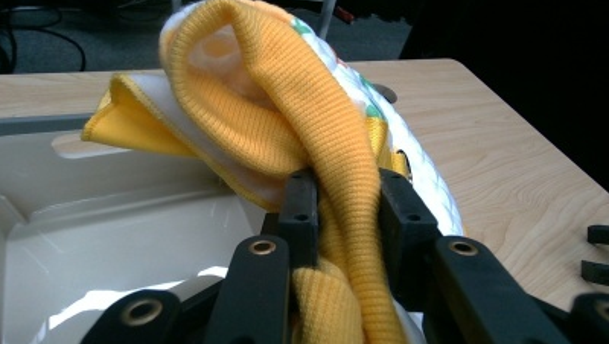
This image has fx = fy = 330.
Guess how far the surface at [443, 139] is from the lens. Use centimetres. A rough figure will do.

46 centimetres

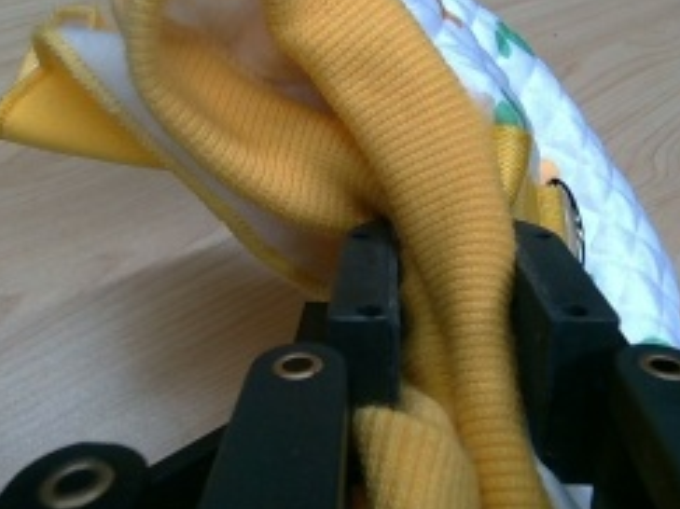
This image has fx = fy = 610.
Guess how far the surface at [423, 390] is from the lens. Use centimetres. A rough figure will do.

9 centimetres

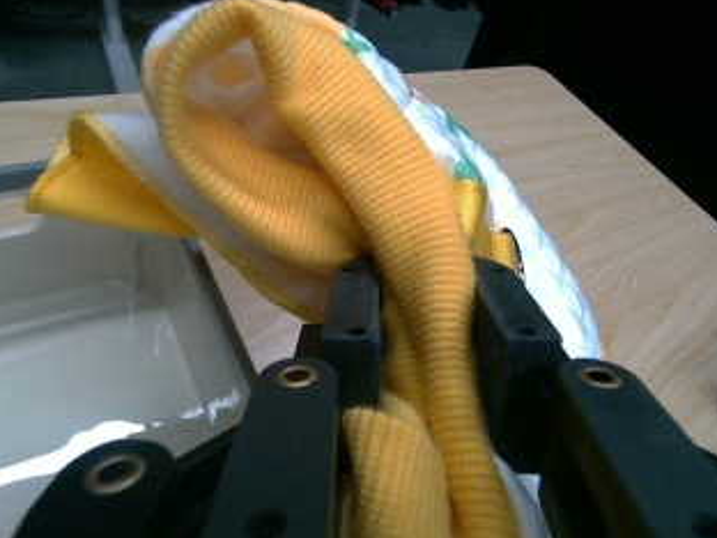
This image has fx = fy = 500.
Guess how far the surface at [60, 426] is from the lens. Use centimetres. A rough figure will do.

24 centimetres

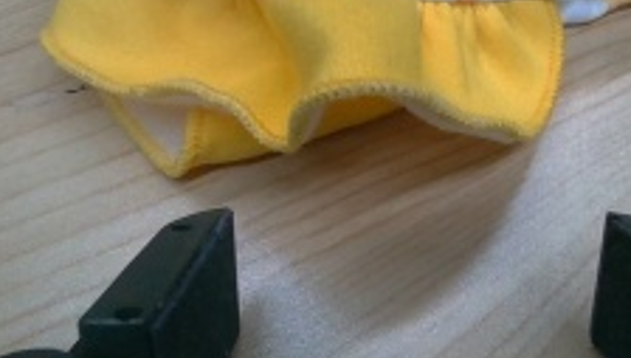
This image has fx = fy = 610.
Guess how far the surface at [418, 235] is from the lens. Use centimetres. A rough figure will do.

11 centimetres

